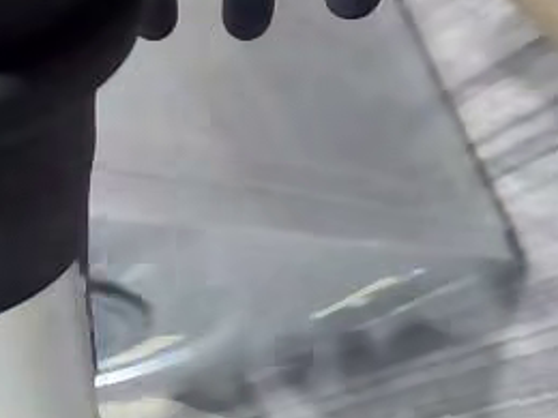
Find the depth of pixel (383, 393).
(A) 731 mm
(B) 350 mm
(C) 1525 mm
(A) 731 mm
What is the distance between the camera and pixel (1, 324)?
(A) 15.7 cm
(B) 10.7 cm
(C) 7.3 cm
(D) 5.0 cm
(C) 7.3 cm
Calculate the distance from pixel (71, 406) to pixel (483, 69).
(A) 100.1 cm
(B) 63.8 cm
(B) 63.8 cm
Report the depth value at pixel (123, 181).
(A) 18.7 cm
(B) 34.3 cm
(B) 34.3 cm
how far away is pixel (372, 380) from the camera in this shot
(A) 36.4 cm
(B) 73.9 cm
(B) 73.9 cm
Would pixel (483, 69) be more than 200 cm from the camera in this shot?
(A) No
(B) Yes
(A) No
